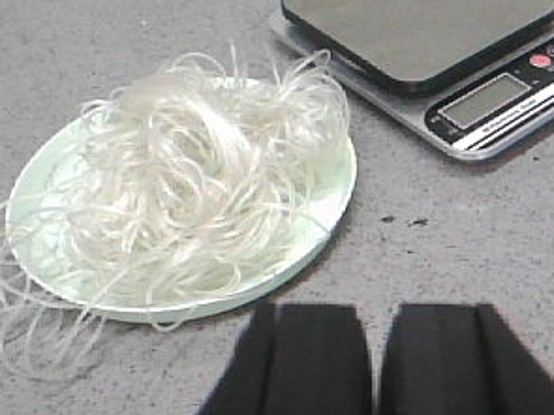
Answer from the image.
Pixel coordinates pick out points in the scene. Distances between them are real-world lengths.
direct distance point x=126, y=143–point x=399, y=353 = 357 mm
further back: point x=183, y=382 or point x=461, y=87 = point x=461, y=87
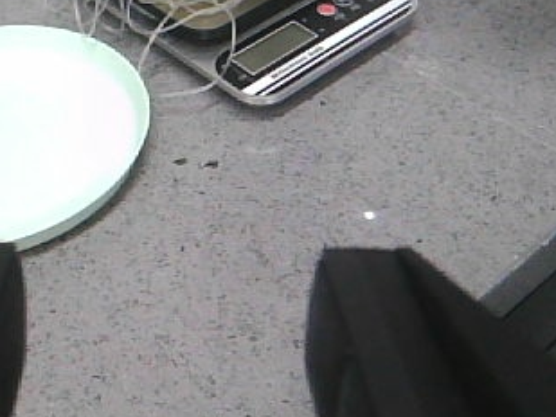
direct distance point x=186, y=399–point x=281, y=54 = 217 mm
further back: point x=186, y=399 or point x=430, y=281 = point x=186, y=399
